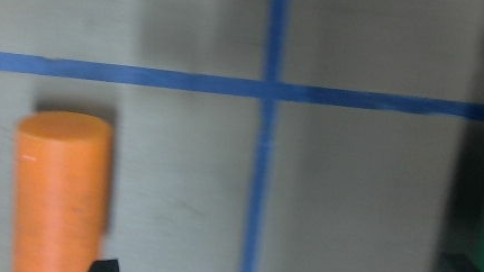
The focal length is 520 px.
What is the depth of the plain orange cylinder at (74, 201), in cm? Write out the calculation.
Real size ≈ 4.5 cm
Edges: (15, 200), (107, 203)
Apparent size = sqrt((107 - 15)^2 + (203 - 200)^2) = 92 px
Distance = focal length * real size / apparent size = 520 * 4.5 / 92 = 25.4 cm
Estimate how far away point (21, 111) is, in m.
0.28
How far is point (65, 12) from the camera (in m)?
0.27
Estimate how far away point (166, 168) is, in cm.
30.0
